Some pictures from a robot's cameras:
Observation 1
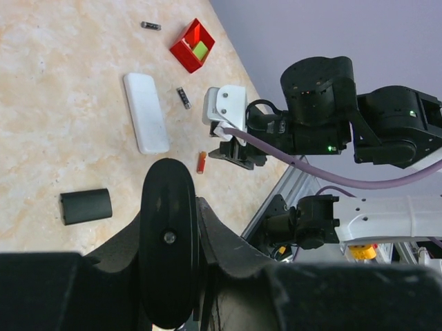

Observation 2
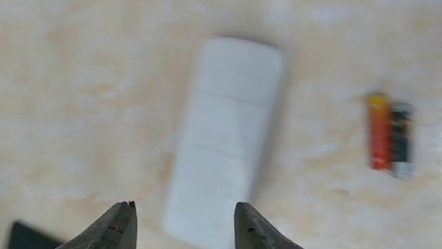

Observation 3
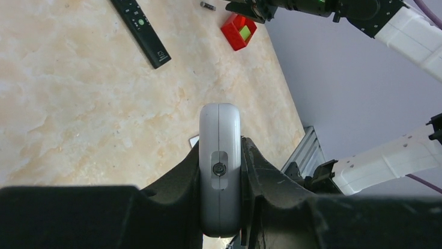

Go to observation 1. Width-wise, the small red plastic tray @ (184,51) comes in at 0.069 metres.
